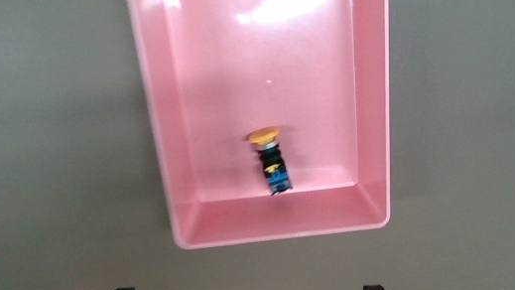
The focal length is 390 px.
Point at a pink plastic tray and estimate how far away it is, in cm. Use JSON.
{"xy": [259, 12], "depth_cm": 45.2}
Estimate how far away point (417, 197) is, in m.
0.534
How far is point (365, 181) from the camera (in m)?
0.494
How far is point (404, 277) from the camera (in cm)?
57.5
